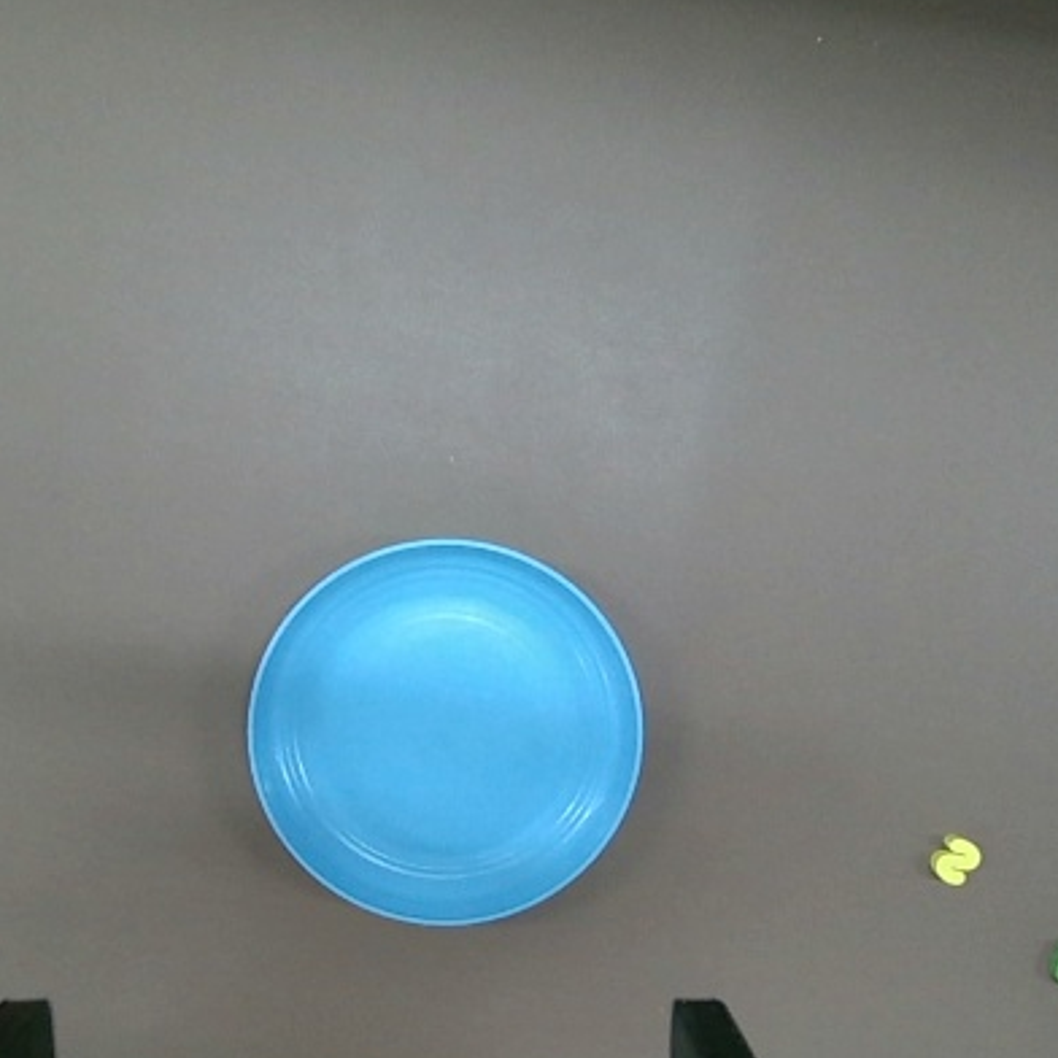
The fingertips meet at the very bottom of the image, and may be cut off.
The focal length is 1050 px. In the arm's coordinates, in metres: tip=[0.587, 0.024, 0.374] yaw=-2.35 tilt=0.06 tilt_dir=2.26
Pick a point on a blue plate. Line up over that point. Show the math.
Blue plate: at (443, 703)
Where the gripper would land: (416, 638)
Error right in the image: about 0.013 m
Error up in the image: about -0.034 m
Image right, in the arm's axes = (cos(yaw), sin(yaw)) = (cos(-2.35), sin(-2.35)) = (-0.703, -0.711)
Image up, in the arm's axes = (-sin(yaw), cos(yaw)) = (0.711, -0.703)
Move = error right * image right + error up * image up = 0.013 * (-0.703, -0.711) + (-0.034) * (0.711, -0.703) = (-0.033, 0.015) m
Goal = tip + move = (0.587, 0.024) + (-0.033, 0.015) = (0.554, 0.039) m
Distance to move = sqrt((-0.033)^2 + 0.015^2) = 0.036 m
Already lined up (within 0.02 m)? 0.036 >= 0.02, so no
